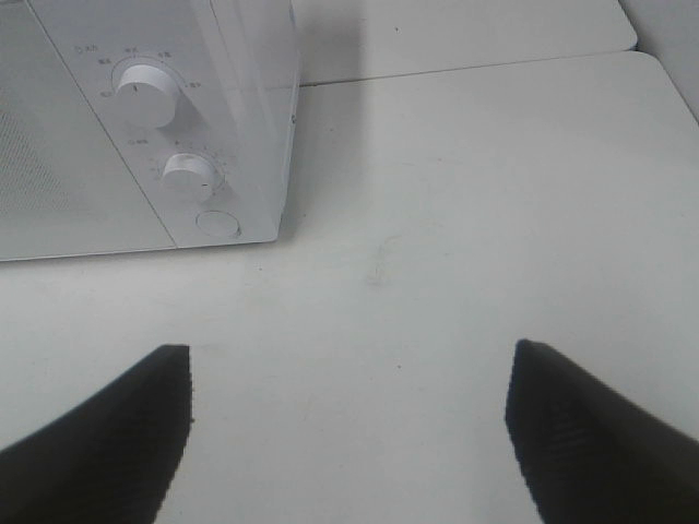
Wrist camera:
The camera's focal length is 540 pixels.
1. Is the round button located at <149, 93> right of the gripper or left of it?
Left.
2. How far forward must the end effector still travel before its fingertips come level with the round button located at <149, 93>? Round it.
~10 inches.
